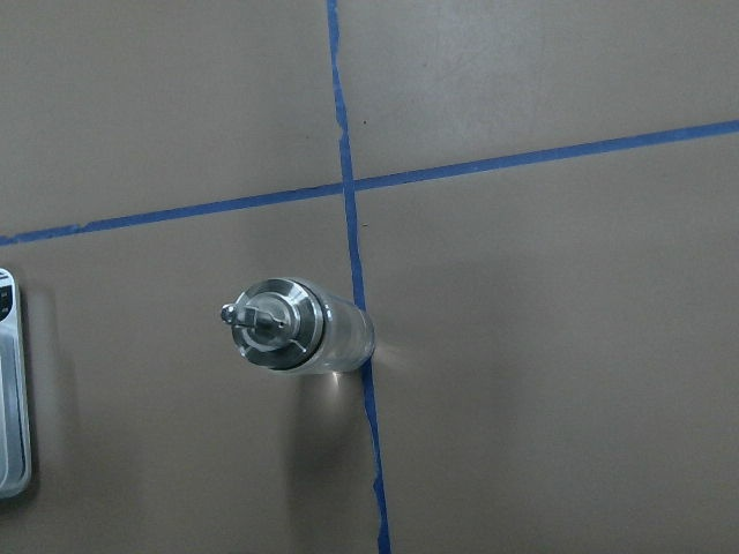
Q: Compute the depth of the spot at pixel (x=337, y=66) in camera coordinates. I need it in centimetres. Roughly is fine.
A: 50 centimetres
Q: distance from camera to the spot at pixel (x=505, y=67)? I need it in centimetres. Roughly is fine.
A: 47 centimetres
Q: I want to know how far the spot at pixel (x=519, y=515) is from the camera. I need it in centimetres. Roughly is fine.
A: 42 centimetres
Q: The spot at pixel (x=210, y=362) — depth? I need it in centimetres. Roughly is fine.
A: 48 centimetres
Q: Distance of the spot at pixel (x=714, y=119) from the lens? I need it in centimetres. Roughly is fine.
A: 44 centimetres
